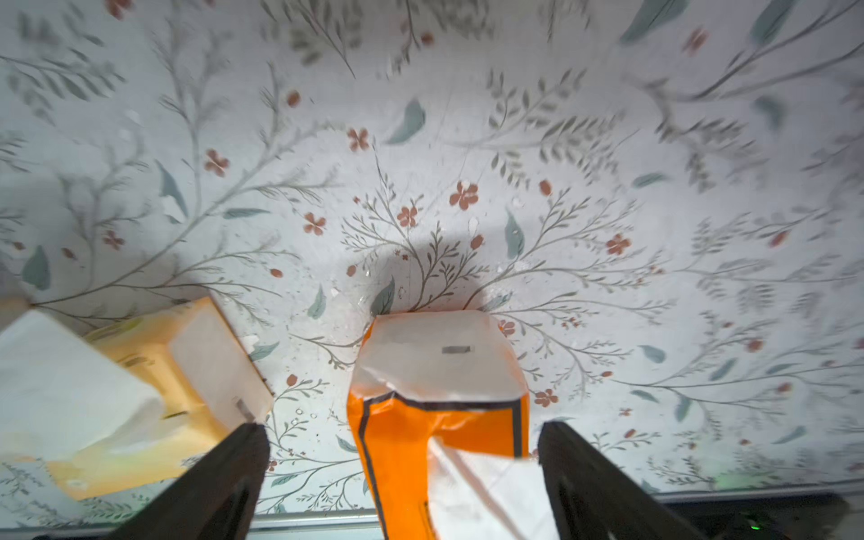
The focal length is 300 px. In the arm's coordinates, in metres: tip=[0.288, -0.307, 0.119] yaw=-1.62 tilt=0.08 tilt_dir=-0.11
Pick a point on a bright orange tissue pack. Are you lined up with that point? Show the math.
Bright orange tissue pack: pixel (436, 379)
Spot straight below the gripper: (410, 281)
Error right in the picture ≈ 0.013 m
Error up in the picture ≈ -0.023 m
Picture right, in the arm's axes = (cos(yaw), sin(yaw)) = (cos(-1.62), sin(-1.62)) = (-0.049, -0.999)
Picture up, in the arm's axes = (-sin(yaw), cos(yaw)) = (0.999, -0.049)
Move = error right * picture right + error up * picture up = 0.013 * (-0.049, -0.999) + (-0.023) * (0.999, -0.049) = (-0.024, -0.012) m
Target = tip + move = (0.288, -0.307) + (-0.024, -0.012) = (0.264, -0.319) m
Distance to move = sqrt((-0.024)^2 + (-0.012)^2) = 0.027 m
Lined up (within 0.02 m)? 0.027 >= 0.02, so no
